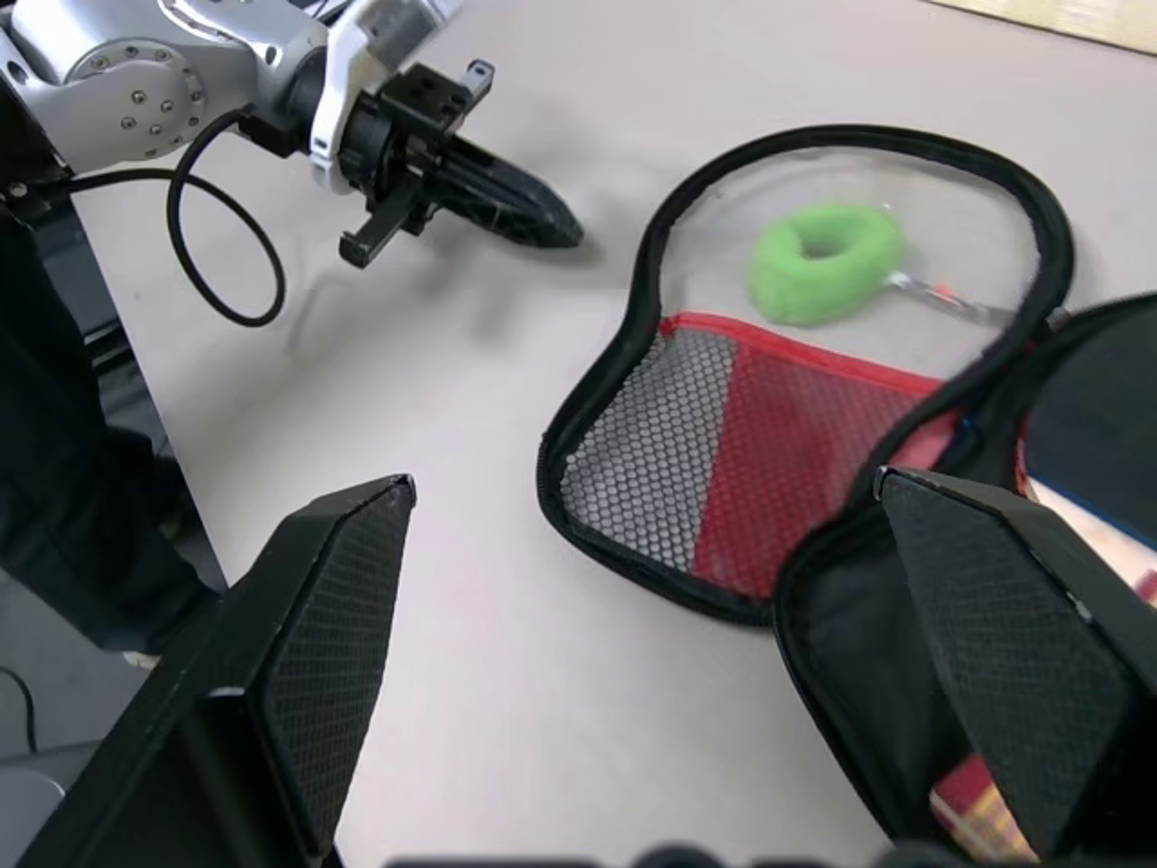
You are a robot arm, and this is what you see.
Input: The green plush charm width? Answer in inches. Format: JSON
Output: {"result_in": 2.6}
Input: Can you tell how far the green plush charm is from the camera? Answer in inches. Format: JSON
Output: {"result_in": 12.3}
